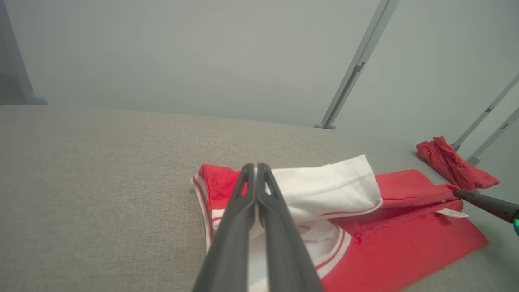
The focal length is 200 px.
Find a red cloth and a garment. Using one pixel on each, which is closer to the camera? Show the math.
Red cloth: pixel (469, 177), depth ~ 40.4 cm
Garment: pixel (377, 250), depth ~ 22.7 cm
Compare the depths: 22.7 < 40.4
Answer: garment
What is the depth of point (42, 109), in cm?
28.7
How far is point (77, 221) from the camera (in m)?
0.17
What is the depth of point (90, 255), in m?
0.15
